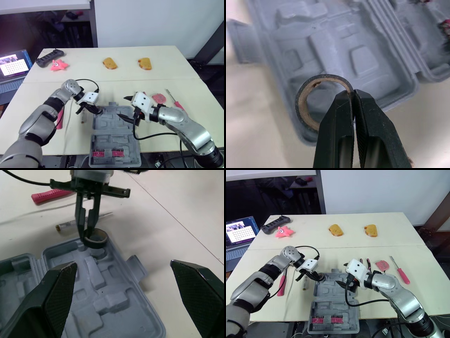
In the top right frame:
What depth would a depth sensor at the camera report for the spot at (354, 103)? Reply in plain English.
In camera coordinates, the spot at (354, 103) has a depth of 8.9 cm.
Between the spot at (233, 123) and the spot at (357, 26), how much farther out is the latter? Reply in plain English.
The spot at (357, 26) is more remote from the camera than the spot at (233, 123) by 3.5 cm.
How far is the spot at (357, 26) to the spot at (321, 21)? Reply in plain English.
Measured in 3D, the distance from the spot at (357, 26) to the spot at (321, 21) is 3.8 cm.
